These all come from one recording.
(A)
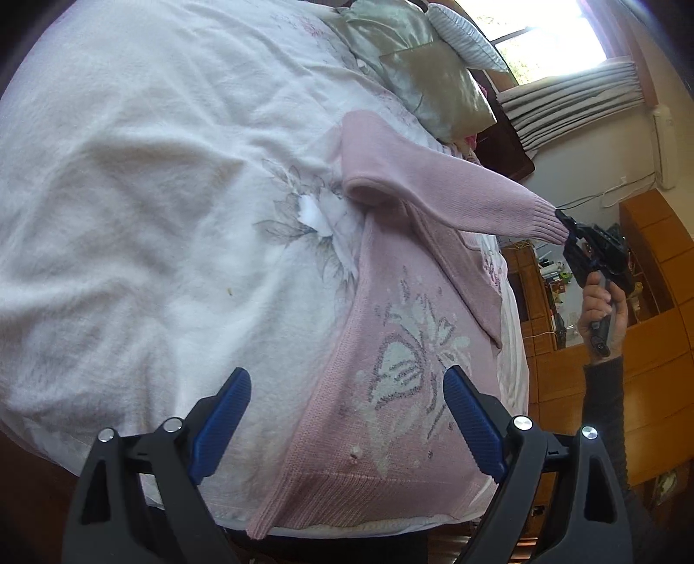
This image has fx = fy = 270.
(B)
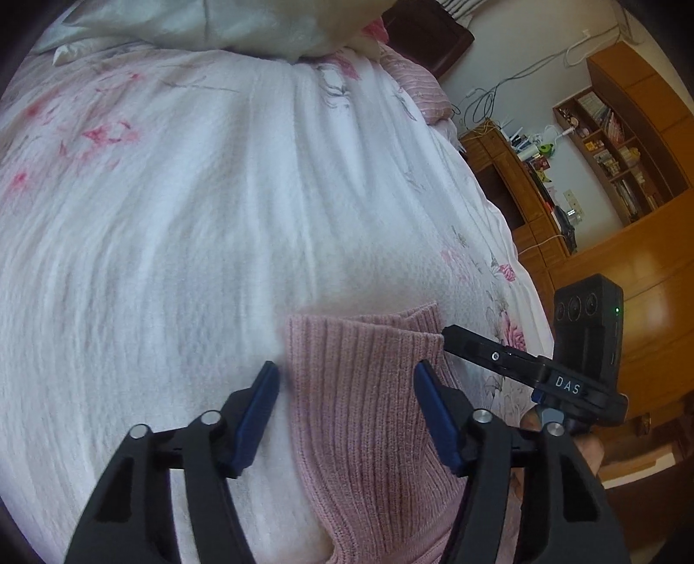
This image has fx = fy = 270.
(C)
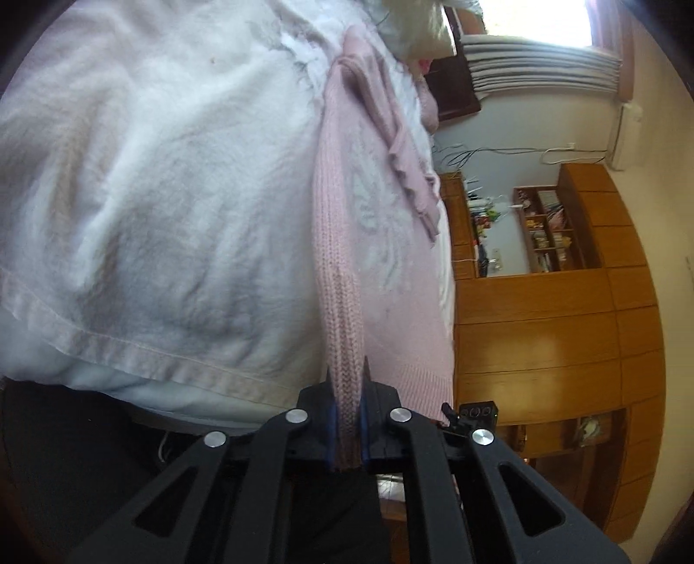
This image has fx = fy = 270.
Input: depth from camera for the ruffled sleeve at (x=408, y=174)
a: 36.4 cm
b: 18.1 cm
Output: a
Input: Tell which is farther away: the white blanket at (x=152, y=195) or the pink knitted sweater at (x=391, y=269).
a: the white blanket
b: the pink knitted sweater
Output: b
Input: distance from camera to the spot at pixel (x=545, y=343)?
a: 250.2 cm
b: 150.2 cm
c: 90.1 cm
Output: b
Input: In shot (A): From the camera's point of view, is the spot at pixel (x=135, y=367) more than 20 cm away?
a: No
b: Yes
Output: a
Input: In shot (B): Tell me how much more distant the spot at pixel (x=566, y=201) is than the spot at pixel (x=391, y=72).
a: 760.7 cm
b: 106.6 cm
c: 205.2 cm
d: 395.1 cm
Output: b
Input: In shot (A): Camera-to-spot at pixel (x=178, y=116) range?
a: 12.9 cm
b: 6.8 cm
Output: a
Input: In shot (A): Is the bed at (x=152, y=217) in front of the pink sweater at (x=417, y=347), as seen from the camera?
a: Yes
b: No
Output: a
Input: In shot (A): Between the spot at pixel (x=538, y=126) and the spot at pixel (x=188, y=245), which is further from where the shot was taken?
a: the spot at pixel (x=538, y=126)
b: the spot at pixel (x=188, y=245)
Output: a
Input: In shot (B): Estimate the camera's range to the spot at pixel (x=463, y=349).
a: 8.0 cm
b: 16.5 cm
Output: b
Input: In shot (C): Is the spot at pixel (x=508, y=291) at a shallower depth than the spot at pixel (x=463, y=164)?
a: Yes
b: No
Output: a
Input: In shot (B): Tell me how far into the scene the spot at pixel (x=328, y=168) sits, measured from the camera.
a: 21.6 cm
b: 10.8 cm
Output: a
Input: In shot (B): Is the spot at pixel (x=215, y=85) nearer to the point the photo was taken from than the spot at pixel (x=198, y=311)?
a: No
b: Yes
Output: a
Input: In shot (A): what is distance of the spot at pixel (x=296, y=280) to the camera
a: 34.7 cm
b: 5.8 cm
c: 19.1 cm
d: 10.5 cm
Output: c
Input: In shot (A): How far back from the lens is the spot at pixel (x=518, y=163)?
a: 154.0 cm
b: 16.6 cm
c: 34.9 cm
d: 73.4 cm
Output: a
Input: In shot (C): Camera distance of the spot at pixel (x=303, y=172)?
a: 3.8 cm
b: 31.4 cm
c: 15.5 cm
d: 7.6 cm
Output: c
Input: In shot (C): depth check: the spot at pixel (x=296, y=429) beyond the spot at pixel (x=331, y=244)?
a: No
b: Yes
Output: a
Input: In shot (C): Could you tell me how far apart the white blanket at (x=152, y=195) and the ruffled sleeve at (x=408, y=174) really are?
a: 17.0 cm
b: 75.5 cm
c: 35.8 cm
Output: c
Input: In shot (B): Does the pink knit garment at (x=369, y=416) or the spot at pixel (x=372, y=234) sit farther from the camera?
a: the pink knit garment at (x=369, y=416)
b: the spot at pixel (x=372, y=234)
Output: b
